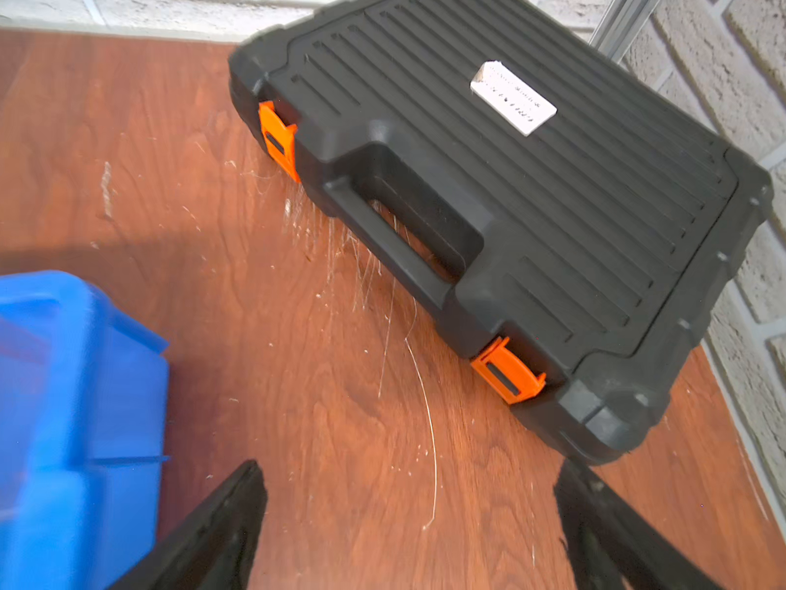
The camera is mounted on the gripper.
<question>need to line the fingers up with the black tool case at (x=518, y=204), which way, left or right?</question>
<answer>right</answer>
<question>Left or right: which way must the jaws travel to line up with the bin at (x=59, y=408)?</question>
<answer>left</answer>
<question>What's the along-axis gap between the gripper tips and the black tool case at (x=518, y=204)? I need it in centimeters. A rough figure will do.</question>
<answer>15</answer>
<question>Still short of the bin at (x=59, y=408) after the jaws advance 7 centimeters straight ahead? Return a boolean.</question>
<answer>false</answer>
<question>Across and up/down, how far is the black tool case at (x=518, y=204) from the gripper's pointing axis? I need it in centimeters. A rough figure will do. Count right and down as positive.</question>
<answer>[7, -4]</answer>
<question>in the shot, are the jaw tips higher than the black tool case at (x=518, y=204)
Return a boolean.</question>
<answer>false</answer>
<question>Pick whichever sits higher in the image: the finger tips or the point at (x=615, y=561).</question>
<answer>the finger tips</answer>
